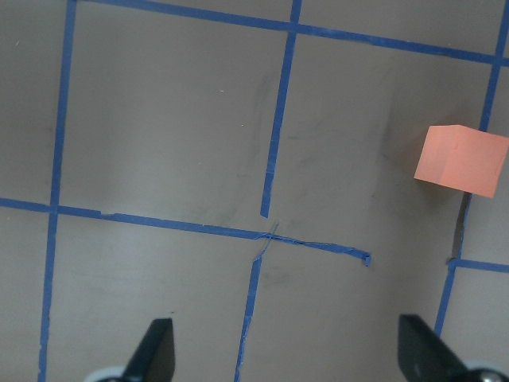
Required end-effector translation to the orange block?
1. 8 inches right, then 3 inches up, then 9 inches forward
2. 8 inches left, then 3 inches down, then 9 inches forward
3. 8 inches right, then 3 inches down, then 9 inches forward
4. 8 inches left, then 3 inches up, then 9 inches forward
1

